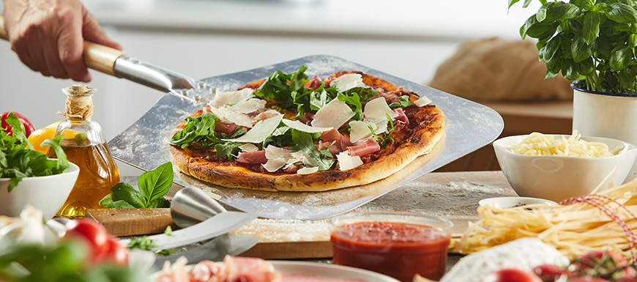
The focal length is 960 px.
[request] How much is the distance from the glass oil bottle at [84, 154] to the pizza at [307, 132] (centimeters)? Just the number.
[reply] 23
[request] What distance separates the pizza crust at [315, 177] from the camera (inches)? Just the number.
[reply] 38
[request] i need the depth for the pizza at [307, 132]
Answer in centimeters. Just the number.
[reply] 102
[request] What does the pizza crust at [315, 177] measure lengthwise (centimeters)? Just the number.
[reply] 27
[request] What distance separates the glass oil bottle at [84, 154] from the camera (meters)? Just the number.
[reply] 0.93
